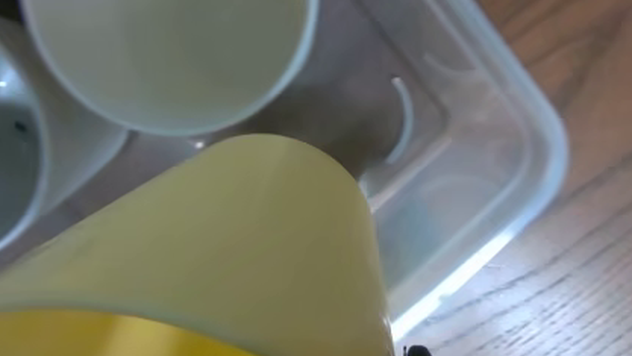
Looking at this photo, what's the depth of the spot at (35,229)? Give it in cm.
24.4 cm
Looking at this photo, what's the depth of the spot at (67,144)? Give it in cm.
16.7 cm
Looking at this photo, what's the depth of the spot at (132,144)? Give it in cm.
23.3 cm
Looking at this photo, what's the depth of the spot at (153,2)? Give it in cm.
15.2 cm
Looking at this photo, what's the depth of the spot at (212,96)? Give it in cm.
14.3 cm
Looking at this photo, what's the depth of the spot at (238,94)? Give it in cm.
13.9 cm
